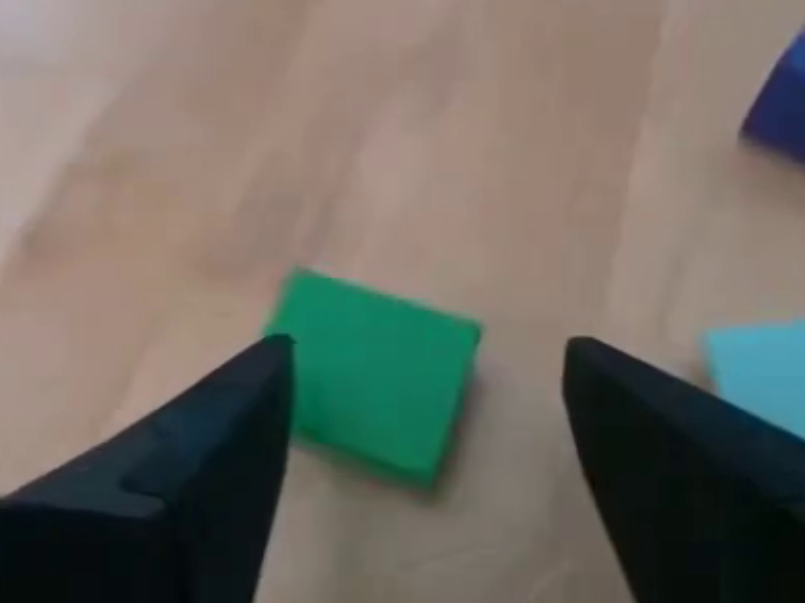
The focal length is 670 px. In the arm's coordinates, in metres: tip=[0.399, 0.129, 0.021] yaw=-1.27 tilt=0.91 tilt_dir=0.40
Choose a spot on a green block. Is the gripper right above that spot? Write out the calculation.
Green block: at (375, 377)
Where the gripper would land: (433, 388)
Error right in the picture ≈ -0.010 m
Error up in the picture ≈ 0.002 m
Picture right, in the arm's axes = (cos(yaw), sin(yaw)) = (cos(-1.27), sin(-1.27)) = (0.296, -0.955)
Picture up, in the arm's axes = (-sin(yaw), cos(yaw)) = (0.955, 0.296)
Move = error right · picture right + error up · picture up = -0.010 · (0.296, -0.955) + 0.002 · (0.955, 0.296) = (-0.001, 0.010) m
New position = tip + move = (0.399, 0.129) + (-0.001, 0.010) = (0.398, 0.139) m
Length of the move = √((-0.001)² + 0.010²) = 0.010 m
Lined up (within 0.02 m)? 0.010 < 0.02, so yes
